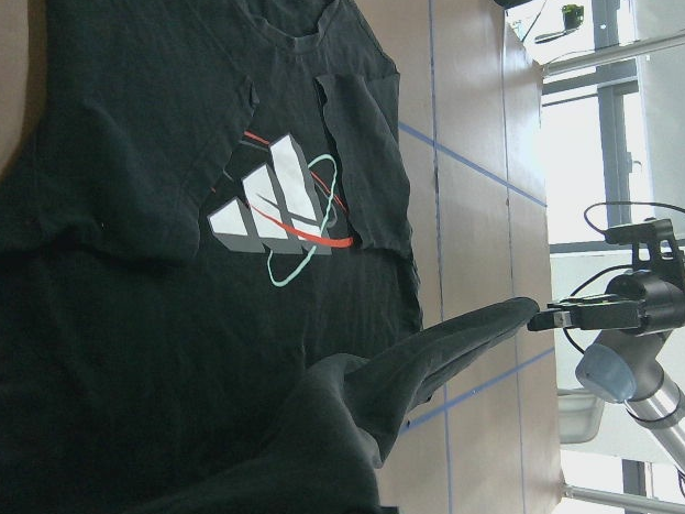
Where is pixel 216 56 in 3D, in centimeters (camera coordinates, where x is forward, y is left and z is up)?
(41.3, 10.2, 16.2)

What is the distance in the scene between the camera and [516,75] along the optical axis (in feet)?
4.116

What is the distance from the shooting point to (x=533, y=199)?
4.386 ft

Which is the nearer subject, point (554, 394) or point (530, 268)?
point (530, 268)

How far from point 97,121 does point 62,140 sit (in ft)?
0.092

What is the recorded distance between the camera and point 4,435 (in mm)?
265

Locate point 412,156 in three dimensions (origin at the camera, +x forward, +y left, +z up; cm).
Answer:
(73.0, -10.0, 14.3)

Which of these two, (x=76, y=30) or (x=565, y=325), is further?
(x=565, y=325)

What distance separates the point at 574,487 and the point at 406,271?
112.0 cm

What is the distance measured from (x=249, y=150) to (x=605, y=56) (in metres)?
1.287

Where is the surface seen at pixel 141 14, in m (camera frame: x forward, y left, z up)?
(0.353, 0.139, 0.167)

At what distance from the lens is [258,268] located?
1.440 feet

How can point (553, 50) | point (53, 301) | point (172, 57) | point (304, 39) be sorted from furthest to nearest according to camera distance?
point (553, 50), point (304, 39), point (172, 57), point (53, 301)

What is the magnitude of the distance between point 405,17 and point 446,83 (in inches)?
6.31

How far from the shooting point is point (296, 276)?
479mm

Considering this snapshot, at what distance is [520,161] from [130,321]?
1103 millimetres

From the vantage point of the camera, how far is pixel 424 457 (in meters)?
0.700

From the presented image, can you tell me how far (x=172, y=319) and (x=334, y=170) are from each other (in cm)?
26.0

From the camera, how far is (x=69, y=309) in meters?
0.300

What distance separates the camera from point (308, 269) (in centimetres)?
49.5

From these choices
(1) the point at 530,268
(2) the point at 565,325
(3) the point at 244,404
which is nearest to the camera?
(3) the point at 244,404

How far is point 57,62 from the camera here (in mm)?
302

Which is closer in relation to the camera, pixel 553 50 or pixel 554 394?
pixel 554 394
